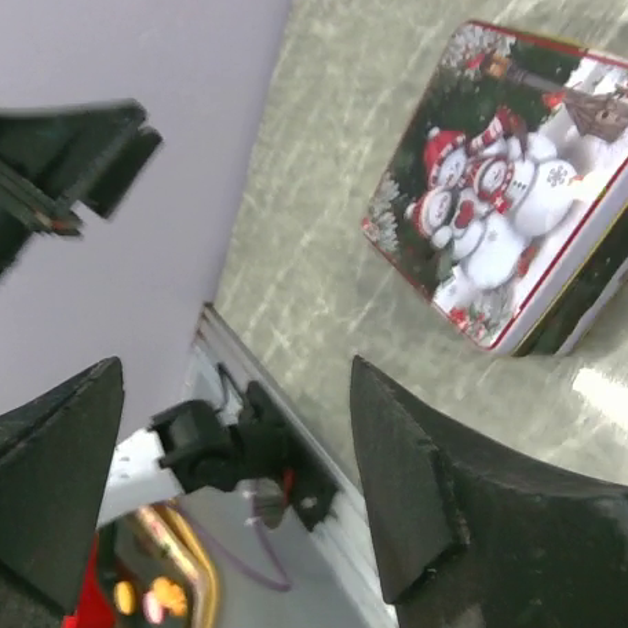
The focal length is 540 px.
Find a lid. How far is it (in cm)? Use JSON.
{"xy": [525, 127], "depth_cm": 31.4}
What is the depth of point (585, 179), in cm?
27.8
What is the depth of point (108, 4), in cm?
62.2
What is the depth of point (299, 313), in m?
0.62
